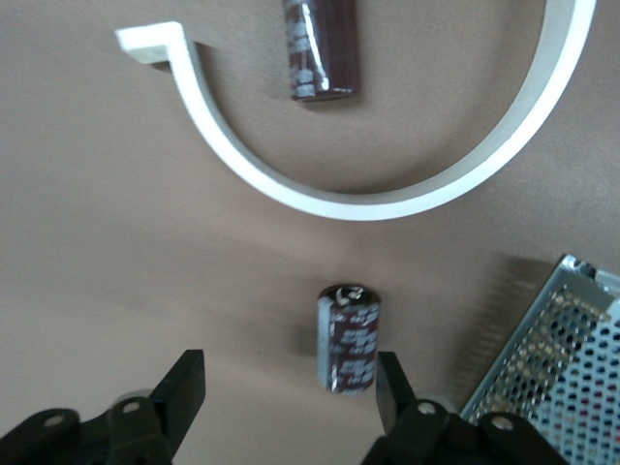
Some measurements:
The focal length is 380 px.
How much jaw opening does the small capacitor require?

Around 29 millimetres, I'd say.

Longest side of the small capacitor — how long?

Roughly 53 millimetres.

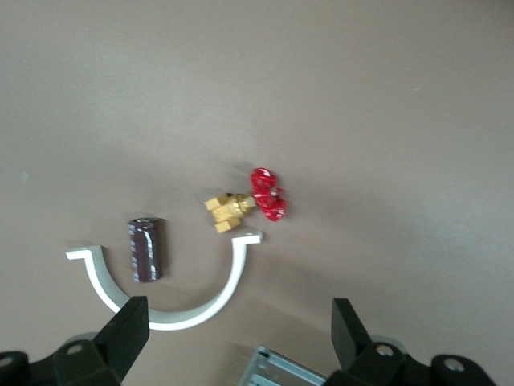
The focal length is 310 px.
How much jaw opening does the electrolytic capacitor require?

Around 27 millimetres, I'd say.

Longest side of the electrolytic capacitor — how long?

Roughly 64 millimetres.

